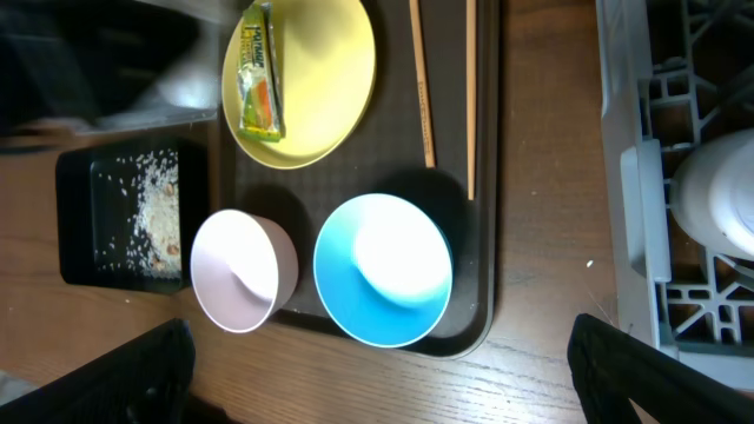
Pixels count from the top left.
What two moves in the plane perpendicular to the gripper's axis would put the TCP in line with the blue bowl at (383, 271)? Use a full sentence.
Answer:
Aligning the claw with the blue bowl at (383, 271) in the gripper's frame takes 0.7 centimetres right and 12.0 centimetres down.
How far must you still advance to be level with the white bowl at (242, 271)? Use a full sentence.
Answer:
The approach depth from the fingertips to the white bowl at (242, 271) is about 27.3 centimetres.
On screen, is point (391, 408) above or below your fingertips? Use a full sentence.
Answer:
In the image, point (391, 408) is below the fingertips.
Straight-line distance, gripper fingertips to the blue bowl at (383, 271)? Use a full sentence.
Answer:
The gap from the gripper tips to the blue bowl at (383, 271) is around 24.7 centimetres.
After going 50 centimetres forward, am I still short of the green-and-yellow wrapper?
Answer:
No.
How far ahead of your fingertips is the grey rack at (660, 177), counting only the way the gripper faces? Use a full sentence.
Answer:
The forward offset of the grey rack from the gripper's fingertips along the approach axis is 9.2 centimetres.
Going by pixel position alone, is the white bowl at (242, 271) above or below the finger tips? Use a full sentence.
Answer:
The white bowl at (242, 271) appears above the finger tips in the camera image.
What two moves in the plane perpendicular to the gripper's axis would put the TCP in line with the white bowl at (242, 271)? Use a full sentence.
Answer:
Aligning the claw with the white bowl at (242, 271) in the gripper frame takes 14.3 centimetres left and 15.9 centimetres down.
